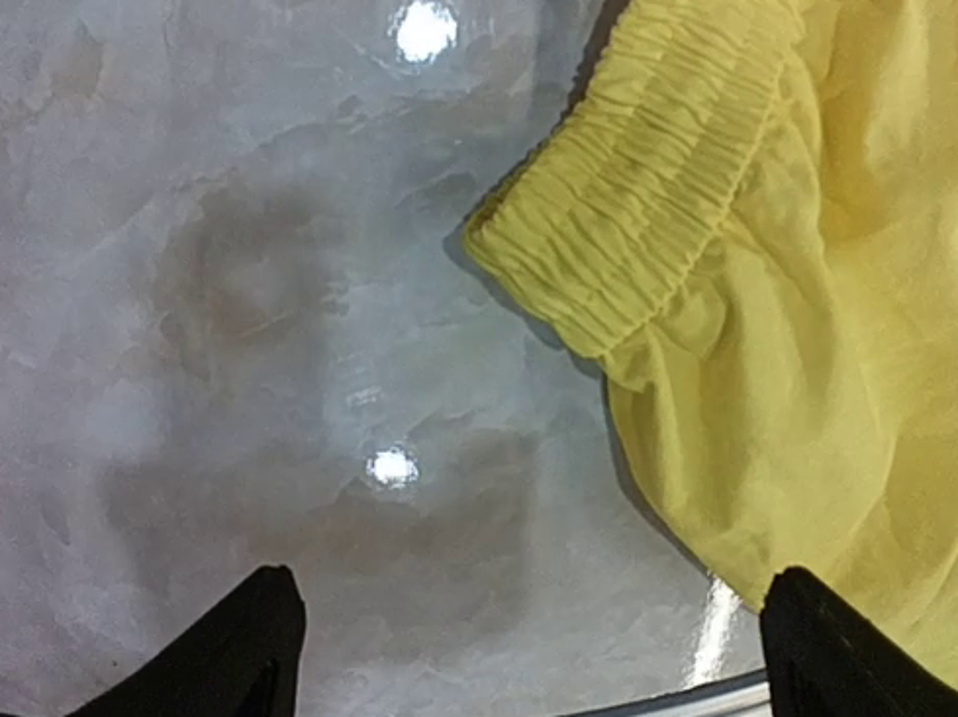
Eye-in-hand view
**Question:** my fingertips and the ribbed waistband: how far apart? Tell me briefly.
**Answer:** It's 9.3 centimetres.

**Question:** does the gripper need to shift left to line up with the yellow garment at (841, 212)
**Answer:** Nope

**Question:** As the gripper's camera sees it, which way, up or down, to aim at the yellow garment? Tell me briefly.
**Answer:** The answer is up.

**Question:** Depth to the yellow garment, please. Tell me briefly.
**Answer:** Around 17.6 centimetres.

